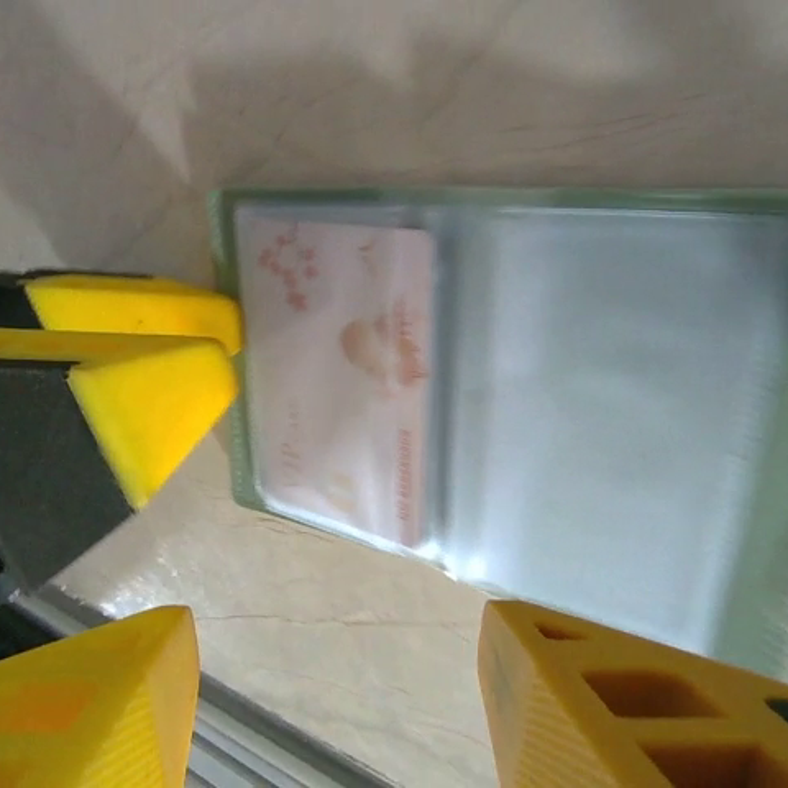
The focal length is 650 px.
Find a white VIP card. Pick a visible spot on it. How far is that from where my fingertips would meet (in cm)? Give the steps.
Where the fingertips would meet: pixel (335, 639), depth ≈ 9.3 cm
White VIP card: pixel (335, 294), depth ≈ 16.8 cm
Ahead = object depth − fingertip depth = 16.8 − 9.3 = 7.5 cm
Right of the fingertips ≈ 0.1 cm
Down from the fingertips ≈ -6.2 cm
Straight-line distance = √(ahead² + right² + down²) = √(7.5² + 0.1² + (-6.2)²) = 9.7 cm
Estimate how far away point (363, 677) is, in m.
0.218
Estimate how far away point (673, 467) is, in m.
0.132
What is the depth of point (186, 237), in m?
0.207
